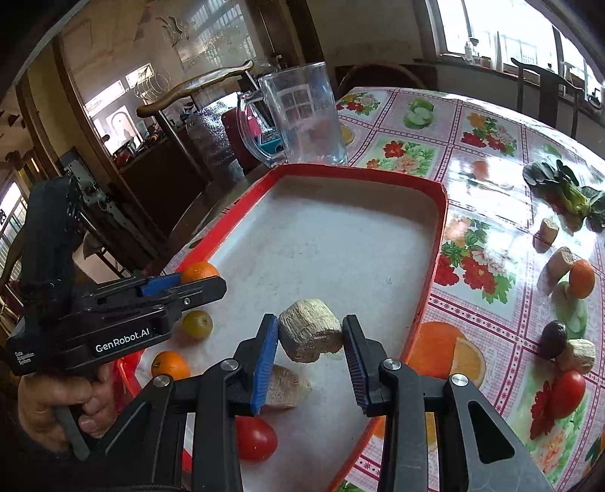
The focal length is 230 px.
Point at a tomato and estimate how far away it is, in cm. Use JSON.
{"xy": [257, 438], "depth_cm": 10.0}
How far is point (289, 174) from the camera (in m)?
0.281
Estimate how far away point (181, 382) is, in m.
0.069
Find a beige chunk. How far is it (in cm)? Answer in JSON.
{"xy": [309, 330], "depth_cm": 11.0}
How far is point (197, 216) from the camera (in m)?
0.387
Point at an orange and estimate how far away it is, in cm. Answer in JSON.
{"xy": [166, 363], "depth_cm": 14.0}
